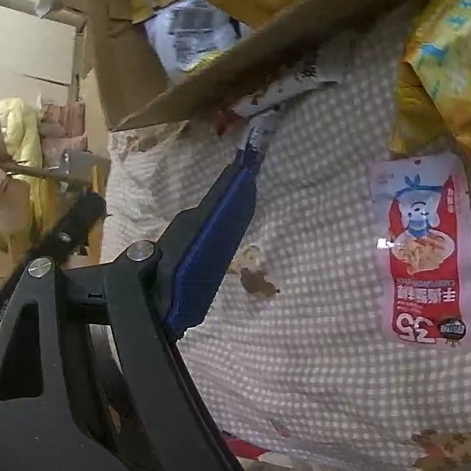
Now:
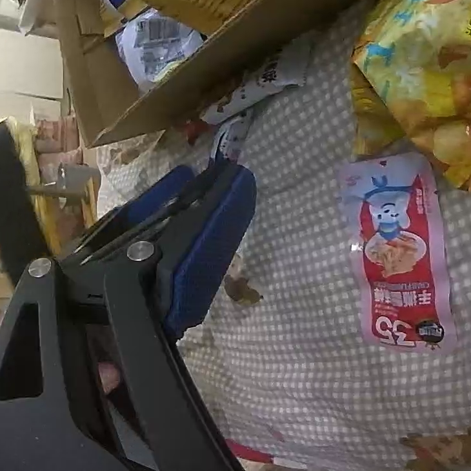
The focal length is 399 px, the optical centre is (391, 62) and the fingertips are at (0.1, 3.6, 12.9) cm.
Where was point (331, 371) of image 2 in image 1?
[345, 366]
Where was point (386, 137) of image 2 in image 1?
[424, 136]
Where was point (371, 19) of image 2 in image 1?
[421, 22]
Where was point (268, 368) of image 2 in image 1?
[279, 362]
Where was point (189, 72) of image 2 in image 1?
[226, 63]
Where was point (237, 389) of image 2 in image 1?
[244, 382]
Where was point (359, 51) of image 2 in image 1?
[411, 51]
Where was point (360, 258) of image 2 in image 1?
[387, 255]
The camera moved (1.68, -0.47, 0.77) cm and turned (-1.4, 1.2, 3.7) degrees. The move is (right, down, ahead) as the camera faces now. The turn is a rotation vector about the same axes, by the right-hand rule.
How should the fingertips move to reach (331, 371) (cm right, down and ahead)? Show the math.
Match in image 1: (345, 366)
Lens distortion: too large to triangulate
Estimated depth: about 18.6 cm
Right of the camera: about -3.6 cm
Down from the camera: about 18.7 cm
From the fingertips = (right, down, depth) - fingertips = (-3.6, 18.7, 18.6) - (0.1, 3.6, 12.9) = (-3.7, 15.1, 5.7) cm
If I closed now, would that point be between the fingertips? no
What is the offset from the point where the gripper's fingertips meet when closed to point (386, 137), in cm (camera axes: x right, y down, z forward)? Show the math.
Match in image 1: (424, 136)
Lens distortion: small
With the camera's turn undone = (424, 136) rotated by (1.4, -1.2, -3.7) degrees = (420, 124)
Disparity in x = 420 - 386 = 34 px
Pixels from centre = 420 - 391 = 29 px
Depth = (focal length * move right - pixels from centre * move ahead) / disparity = (399 * 1.68 - 29 * 0.77) / 34 = (670.32 - 22.33) / 34 = 647.99 / 34 = 19.1 cm
Right of the camera = (x - centre x) * depth / focal length = (386 - 391) * 19.1 / 399 = -0.2 cm
Down from the camera = (y - centre y) * depth / focal length = (137 - 62) * 19.1 / 399 = 3.6 cm
From the fingertips = (right, down, depth) - fingertips = (-0.2, 3.6, 19.1) - (0.1, 3.6, 12.9) = (-0.3, 0.0, 6.2) cm
If I closed now, would that point be between the fingertips? no
